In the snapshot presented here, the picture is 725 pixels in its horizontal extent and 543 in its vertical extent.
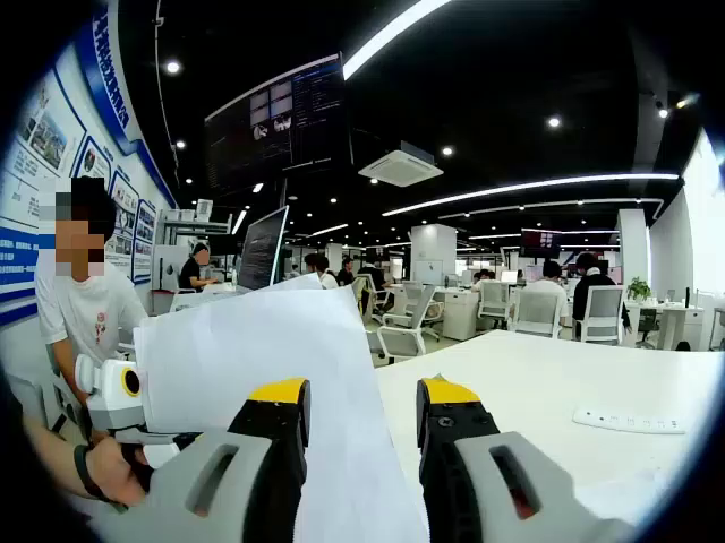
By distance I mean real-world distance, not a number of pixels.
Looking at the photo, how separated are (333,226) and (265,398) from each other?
5.094 metres

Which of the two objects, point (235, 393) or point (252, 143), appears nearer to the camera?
point (235, 393)

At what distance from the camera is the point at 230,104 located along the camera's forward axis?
1.921 feet

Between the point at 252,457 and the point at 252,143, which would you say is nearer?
the point at 252,457

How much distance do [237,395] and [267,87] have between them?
2.630ft

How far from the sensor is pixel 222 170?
68.6 cm

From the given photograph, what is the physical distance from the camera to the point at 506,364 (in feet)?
1.712

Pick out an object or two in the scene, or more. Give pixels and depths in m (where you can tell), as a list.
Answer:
- white shirt [85, 311]
- white tabletop [544, 379]: 0.393 m
- papers [329, 368]

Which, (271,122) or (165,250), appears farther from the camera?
(165,250)

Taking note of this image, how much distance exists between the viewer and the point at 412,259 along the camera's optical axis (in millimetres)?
4922

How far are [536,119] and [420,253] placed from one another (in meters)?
3.482

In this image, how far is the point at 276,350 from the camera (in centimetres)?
18.6

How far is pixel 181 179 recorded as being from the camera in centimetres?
349.5

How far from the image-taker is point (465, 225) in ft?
15.913

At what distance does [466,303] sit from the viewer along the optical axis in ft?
10.686

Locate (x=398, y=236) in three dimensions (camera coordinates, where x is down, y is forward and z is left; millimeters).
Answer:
(-796, 4986, -746)

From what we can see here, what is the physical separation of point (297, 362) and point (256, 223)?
66.3 centimetres

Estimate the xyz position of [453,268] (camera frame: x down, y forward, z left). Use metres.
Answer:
(-0.125, 4.821, -1.925)
